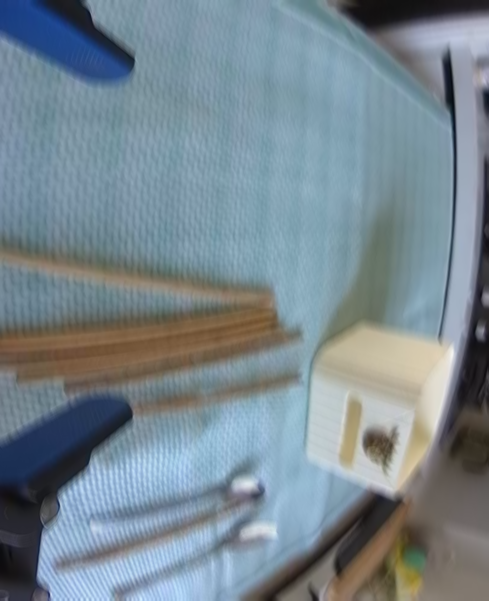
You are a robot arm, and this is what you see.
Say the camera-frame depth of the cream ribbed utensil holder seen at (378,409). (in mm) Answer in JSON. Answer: {"answer_mm": 346}
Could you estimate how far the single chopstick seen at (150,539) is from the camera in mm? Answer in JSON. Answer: {"answer_mm": 287}
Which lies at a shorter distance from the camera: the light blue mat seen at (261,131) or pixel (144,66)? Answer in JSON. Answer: {"answer": "pixel (144,66)"}
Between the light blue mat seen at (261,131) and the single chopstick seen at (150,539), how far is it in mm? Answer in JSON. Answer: {"answer_mm": 372}
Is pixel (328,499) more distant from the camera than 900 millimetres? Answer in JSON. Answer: {"answer": false}
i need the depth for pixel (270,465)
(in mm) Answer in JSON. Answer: {"answer_mm": 381}
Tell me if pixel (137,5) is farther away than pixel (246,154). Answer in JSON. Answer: {"answer": false}
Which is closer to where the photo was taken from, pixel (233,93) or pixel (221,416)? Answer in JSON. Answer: {"answer": "pixel (233,93)"}
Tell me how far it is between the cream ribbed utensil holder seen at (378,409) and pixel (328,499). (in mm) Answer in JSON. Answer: {"answer_mm": 271}
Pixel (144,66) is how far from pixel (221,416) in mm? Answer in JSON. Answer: {"answer_mm": 276}
